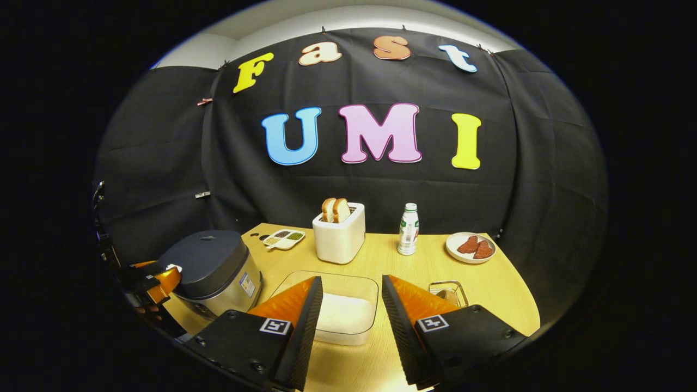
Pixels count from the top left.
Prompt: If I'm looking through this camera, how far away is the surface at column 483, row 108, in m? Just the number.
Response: 0.588

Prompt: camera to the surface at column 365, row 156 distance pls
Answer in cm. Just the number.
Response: 76.1

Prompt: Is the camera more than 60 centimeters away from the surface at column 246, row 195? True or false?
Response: true

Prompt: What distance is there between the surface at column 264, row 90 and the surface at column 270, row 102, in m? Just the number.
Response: 0.114

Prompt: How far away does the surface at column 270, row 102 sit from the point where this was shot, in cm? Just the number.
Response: 71.0

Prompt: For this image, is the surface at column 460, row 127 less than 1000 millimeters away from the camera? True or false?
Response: true

